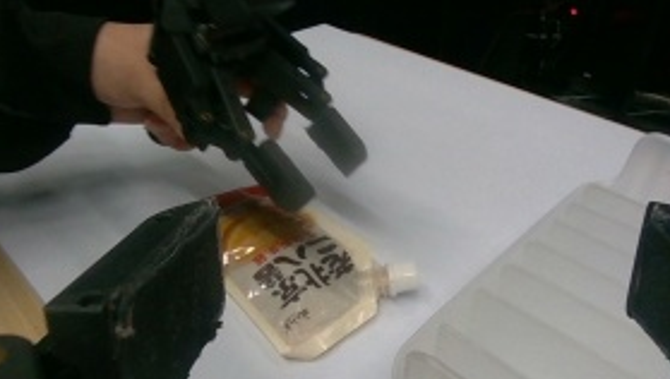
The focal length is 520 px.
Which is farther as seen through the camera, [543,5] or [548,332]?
[543,5]

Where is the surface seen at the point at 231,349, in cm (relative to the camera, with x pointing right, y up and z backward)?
(-5.7, -8.9, -29.2)

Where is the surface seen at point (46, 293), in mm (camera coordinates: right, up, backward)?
(-176, -64, -331)

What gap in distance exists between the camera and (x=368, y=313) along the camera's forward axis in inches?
12.11

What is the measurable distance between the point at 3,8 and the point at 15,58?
0.031 m

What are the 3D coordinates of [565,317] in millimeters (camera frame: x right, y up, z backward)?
(109, -61, -237)

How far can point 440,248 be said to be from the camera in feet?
1.180

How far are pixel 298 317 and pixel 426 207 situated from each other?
15.3 centimetres

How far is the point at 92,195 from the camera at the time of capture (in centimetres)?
41.8

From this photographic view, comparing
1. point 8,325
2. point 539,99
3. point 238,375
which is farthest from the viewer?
point 539,99

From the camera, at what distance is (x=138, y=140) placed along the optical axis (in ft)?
1.606

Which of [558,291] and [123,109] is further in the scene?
[123,109]

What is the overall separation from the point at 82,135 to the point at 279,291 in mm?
296

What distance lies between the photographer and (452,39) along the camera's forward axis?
1754mm

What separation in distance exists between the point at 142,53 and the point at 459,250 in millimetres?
241

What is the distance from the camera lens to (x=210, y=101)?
28.3cm

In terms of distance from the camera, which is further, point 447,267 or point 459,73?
point 459,73

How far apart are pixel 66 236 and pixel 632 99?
1985mm

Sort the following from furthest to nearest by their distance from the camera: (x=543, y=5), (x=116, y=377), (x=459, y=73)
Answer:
(x=543, y=5), (x=459, y=73), (x=116, y=377)

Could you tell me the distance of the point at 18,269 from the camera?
0.358 metres

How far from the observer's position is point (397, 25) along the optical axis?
1727 mm

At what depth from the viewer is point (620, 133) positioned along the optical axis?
1.633 feet

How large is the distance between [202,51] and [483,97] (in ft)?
1.207
